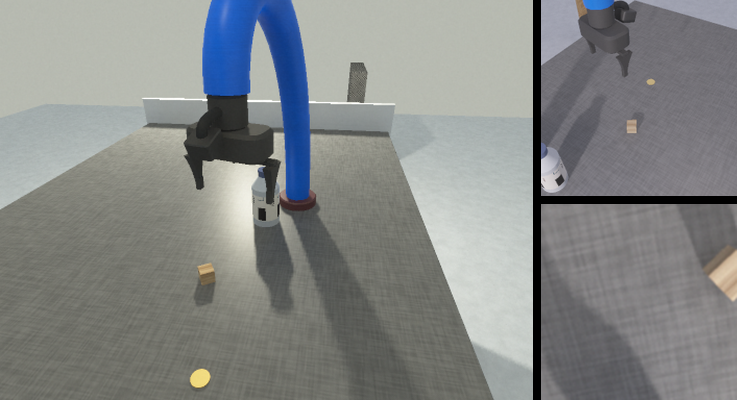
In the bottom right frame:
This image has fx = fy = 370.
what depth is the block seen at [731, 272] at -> 24.2 centimeters.
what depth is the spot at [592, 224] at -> 25.6 centimeters.
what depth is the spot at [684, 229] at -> 25.8 centimeters.
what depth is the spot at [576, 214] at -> 25.4 centimeters.
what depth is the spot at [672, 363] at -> 28.5 centimeters.
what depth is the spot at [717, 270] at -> 24.1 centimeters.
